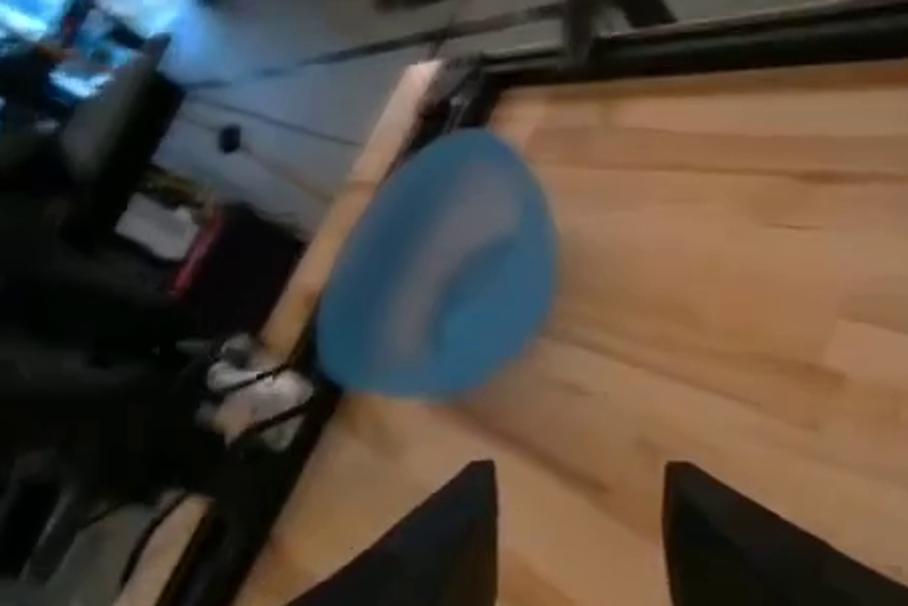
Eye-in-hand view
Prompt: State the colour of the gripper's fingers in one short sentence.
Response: The gripper's fingers are black.

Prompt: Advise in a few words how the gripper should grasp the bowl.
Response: Pinch it gently by the rim.

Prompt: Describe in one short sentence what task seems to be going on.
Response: A gripper seems to be moving near a bowl on a tabletop, perhaps to pick it up or just after releasing it.

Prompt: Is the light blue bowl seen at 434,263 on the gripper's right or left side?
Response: Left.

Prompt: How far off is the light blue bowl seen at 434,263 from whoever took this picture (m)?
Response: 0.455 metres.

